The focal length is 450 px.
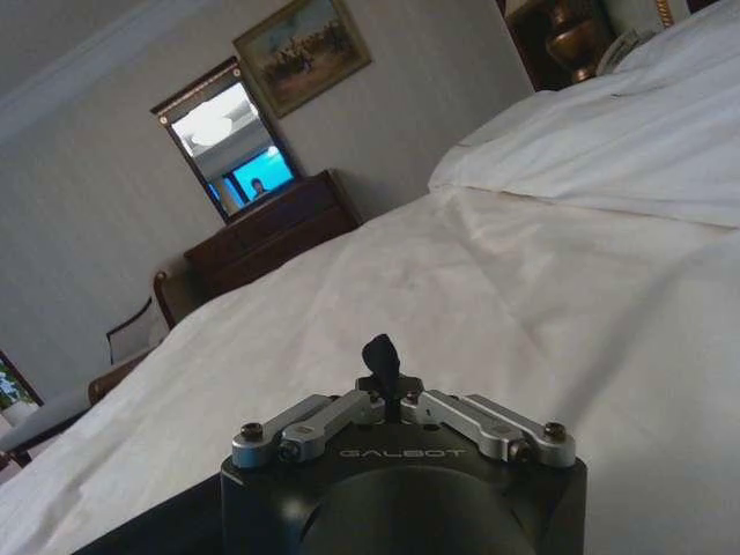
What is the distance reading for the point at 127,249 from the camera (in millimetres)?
3633

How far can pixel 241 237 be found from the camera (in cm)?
307.8

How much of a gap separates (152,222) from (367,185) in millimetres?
1722

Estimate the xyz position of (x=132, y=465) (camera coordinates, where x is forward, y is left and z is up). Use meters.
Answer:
(0.548, 0.282, -0.224)

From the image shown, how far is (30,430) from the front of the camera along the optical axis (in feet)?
10.541

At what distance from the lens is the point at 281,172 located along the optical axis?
343.3cm

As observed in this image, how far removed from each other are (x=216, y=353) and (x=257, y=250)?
7.713 feet

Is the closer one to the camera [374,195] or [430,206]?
[430,206]

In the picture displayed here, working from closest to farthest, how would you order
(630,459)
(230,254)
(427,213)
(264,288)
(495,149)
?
(630,459), (495,149), (427,213), (264,288), (230,254)

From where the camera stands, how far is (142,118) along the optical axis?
3369 millimetres

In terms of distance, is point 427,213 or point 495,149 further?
point 427,213

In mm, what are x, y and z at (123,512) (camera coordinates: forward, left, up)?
(461, 247, -237)

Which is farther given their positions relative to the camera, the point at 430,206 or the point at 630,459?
the point at 430,206

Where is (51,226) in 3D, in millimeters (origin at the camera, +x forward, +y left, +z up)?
(3594, 2496, 441)

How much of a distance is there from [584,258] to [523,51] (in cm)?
324.4

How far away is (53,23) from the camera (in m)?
2.810

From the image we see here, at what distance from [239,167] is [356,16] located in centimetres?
135.9

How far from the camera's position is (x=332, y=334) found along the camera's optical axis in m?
0.592

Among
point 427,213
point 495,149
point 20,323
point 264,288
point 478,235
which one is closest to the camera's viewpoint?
point 478,235

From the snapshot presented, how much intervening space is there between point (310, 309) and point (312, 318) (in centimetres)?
6.4

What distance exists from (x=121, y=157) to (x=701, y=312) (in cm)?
390.6

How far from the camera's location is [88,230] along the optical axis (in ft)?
11.808

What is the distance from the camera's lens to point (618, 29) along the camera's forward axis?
2.039m
